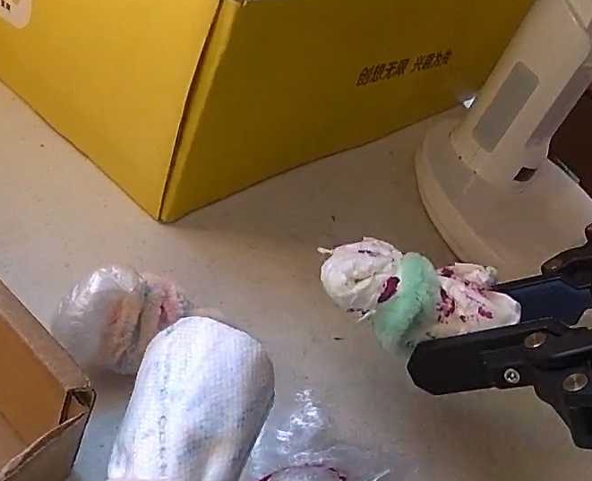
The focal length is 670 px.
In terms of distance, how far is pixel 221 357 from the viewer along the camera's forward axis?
149 millimetres

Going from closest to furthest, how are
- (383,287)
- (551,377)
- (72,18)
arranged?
(551,377), (383,287), (72,18)

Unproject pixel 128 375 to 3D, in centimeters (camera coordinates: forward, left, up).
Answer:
(23.4, 6.1, -4.9)

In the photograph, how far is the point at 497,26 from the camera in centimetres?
41.2

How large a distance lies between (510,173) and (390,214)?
0.079 m

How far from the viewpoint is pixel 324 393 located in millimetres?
258

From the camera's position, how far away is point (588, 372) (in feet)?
0.497

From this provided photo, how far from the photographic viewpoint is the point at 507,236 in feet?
1.144

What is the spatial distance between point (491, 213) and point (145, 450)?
0.892ft

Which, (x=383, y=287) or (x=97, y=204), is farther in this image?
(x=97, y=204)

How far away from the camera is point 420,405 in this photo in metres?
0.273

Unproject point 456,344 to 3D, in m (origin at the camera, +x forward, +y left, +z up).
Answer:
(0.197, -0.049, -0.030)

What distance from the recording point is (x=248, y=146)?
301mm

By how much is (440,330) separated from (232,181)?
0.137 m

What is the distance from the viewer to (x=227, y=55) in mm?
243

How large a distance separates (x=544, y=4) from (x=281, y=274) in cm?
20.9

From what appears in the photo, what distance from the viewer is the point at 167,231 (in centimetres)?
29.2

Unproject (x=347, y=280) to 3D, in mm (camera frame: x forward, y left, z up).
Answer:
(213, -17, -12)

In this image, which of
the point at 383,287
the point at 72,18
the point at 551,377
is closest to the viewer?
the point at 551,377

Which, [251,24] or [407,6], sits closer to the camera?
[251,24]

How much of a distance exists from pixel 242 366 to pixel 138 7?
170 mm

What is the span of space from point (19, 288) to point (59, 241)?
1.25 inches

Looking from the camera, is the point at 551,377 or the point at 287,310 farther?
the point at 287,310
